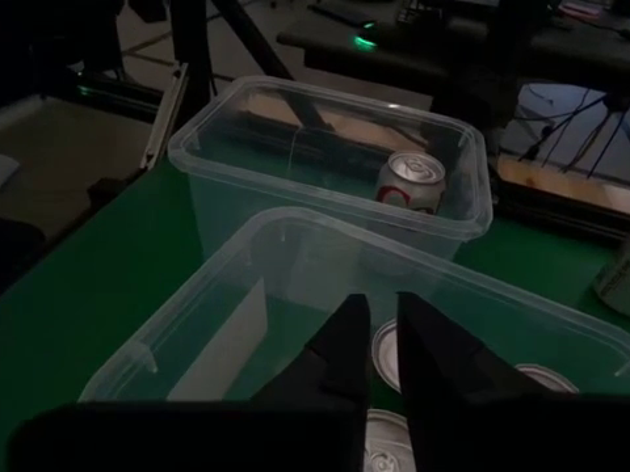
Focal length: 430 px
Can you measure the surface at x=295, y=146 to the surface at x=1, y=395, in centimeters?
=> 36.1 centimeters
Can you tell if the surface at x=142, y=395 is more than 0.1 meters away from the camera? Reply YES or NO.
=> YES
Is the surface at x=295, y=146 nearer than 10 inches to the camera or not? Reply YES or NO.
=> NO
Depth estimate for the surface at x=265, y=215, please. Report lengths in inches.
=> 11.3 inches
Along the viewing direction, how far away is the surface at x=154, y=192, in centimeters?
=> 53.5 centimeters
